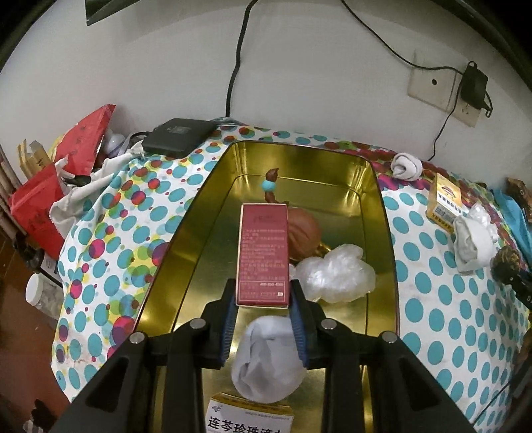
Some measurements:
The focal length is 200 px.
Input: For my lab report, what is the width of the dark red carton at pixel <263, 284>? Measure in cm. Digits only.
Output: 2.6
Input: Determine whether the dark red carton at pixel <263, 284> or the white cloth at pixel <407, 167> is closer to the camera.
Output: dark red carton
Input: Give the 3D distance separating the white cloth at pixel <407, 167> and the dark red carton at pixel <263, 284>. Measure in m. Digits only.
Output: 0.255
